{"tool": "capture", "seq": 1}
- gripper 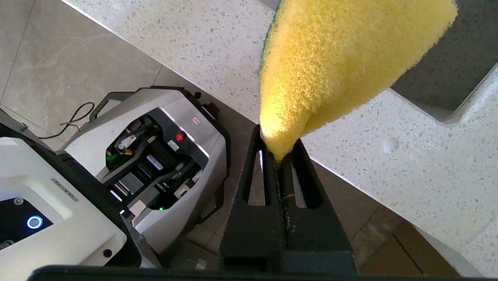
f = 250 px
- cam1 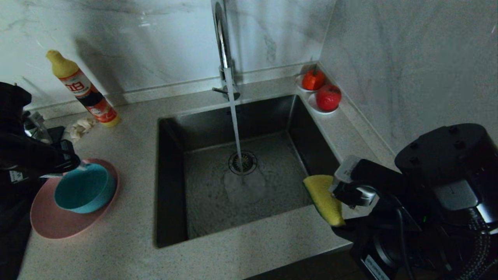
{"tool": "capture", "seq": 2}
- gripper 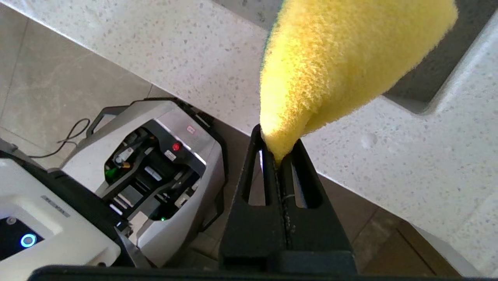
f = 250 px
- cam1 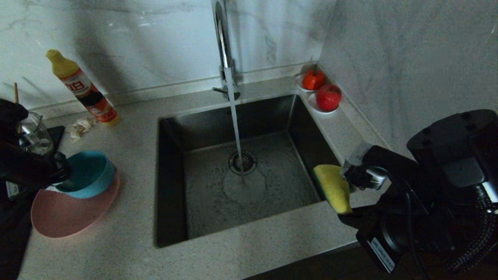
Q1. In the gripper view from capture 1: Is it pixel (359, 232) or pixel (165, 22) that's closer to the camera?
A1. pixel (165, 22)

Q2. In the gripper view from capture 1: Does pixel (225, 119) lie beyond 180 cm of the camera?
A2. nope

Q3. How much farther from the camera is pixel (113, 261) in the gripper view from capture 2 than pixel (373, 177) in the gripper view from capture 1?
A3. 7.0 cm

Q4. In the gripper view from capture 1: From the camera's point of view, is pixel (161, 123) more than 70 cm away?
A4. yep

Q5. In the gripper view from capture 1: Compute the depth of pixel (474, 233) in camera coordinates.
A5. 27.8 cm

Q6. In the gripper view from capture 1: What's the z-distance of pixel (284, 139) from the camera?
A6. 9.9 cm

